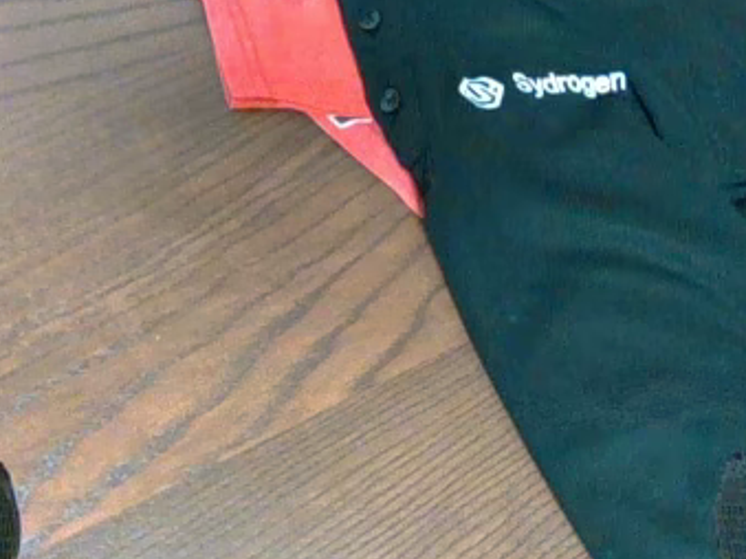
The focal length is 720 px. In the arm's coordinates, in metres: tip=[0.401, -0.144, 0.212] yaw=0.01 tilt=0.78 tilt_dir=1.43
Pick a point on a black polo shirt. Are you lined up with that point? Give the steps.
Black polo shirt: at (641, 126)
Spot straight below the gripper: (284, 515)
Error right in the image ≈ 0.169 m
Error up in the image ≈ 0.183 m
Image right, in the arm's axes = (cos(yaw), sin(yaw)) = (cos(0.01), sin(0.01)) = (1.000, 0.010)
Image up, in the arm's axes = (-sin(yaw), cos(yaw)) = (-0.010, 1.000)
Move = error right * image right + error up * image up = 0.169 * (1.000, 0.010) + 0.183 * (-0.010, 1.000) = (0.167, 0.185) m
New position = tip + move = (0.401, -0.144) + (0.167, 0.185) = (0.568, 0.041) m
Distance to move = sqrt(0.167^2 + 0.185^2) = 0.249 m
Lined up (within 0.02 m)? 0.249 >= 0.02, so no
